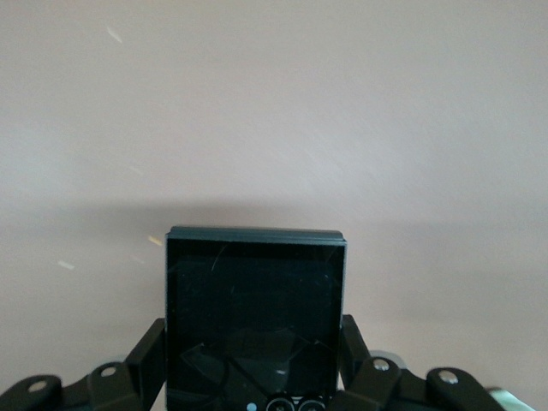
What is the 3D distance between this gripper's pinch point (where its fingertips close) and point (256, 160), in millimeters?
150

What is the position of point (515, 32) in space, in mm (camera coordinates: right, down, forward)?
(196, -143, 269)

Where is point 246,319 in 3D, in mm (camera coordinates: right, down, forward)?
(-13, 49, 144)

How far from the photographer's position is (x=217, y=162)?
0.28 m

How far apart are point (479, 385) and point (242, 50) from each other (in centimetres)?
26.5

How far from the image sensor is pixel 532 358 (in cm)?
29.0

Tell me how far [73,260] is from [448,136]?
336 millimetres

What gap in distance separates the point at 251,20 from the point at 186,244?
0.691 ft

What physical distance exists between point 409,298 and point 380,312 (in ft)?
0.09

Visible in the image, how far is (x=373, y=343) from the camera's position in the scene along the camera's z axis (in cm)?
29.0

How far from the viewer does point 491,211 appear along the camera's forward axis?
0.921 ft

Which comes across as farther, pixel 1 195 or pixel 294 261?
pixel 1 195

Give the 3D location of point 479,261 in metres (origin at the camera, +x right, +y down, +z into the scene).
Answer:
(0.176, 0.047, 0.284)

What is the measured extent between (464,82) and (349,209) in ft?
0.46

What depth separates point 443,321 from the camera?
0.29 metres

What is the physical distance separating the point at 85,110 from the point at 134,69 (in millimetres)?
53

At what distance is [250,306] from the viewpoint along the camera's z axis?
14.4 centimetres

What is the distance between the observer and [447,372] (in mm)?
102

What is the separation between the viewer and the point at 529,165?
0.911 feet

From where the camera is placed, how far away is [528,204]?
0.919 ft

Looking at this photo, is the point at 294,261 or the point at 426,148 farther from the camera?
the point at 426,148

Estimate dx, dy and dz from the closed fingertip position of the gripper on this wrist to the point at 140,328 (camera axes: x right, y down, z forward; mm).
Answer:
(-107, 46, 124)

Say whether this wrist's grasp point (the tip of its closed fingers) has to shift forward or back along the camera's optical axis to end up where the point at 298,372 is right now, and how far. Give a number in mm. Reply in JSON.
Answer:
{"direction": "back", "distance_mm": 19}

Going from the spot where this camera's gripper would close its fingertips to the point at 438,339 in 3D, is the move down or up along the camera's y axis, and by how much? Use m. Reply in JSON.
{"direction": "down", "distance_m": 0.057}

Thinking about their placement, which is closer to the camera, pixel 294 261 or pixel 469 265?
pixel 294 261
